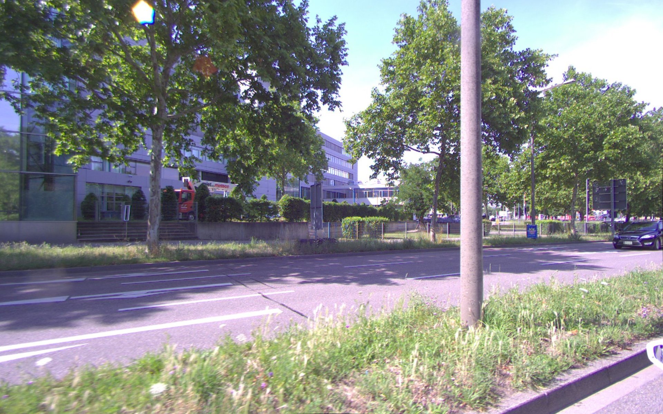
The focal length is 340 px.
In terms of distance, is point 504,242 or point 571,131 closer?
point 504,242

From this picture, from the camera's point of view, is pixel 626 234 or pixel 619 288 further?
pixel 626 234

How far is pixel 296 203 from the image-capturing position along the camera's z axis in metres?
26.1

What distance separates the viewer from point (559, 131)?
26.1 meters

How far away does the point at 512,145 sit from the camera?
1748 cm

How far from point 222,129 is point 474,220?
15.5 meters

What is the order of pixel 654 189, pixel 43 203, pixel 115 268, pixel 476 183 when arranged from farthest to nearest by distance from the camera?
pixel 654 189 > pixel 43 203 > pixel 115 268 > pixel 476 183

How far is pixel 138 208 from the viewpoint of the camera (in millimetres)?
25767

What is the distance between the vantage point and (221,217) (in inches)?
904

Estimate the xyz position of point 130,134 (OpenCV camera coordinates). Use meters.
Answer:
(-7.21, -2.56, 12.02)

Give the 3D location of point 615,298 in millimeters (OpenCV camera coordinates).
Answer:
(4007, 1214, 4838)

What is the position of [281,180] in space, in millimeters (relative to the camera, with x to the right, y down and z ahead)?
(-6100, -3300, 39679)

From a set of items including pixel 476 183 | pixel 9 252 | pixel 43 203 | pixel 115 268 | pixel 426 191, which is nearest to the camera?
pixel 476 183

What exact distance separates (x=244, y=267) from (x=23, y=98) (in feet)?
29.5

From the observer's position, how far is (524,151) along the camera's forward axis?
2832 cm

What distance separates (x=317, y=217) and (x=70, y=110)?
10594 millimetres

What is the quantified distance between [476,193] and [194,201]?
2140cm

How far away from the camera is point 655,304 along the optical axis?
4.84 metres

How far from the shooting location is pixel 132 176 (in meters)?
40.6

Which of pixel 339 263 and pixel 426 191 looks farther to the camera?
pixel 426 191

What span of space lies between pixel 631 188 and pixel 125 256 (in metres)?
51.1

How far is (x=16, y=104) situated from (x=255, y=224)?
1358cm

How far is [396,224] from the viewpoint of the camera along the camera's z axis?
50.8 metres
